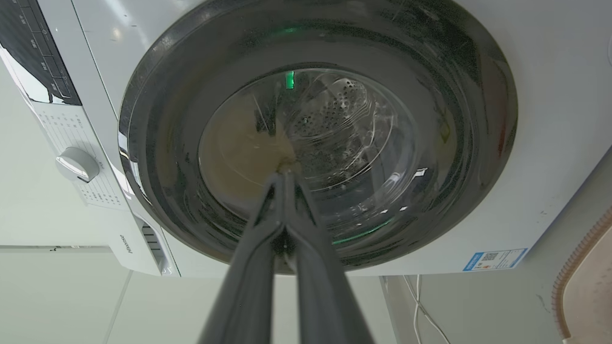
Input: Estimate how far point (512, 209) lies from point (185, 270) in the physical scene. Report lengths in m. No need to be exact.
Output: Approx. 0.62 m.
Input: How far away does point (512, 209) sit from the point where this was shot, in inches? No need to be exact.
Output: Approx. 21 in.
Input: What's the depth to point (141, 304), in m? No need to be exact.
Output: Approx. 1.28 m.
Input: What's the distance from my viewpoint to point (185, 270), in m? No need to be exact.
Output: Approx. 0.59 m.
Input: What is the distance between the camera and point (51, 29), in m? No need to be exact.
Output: Approx. 0.31 m.
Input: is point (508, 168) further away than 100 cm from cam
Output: No.
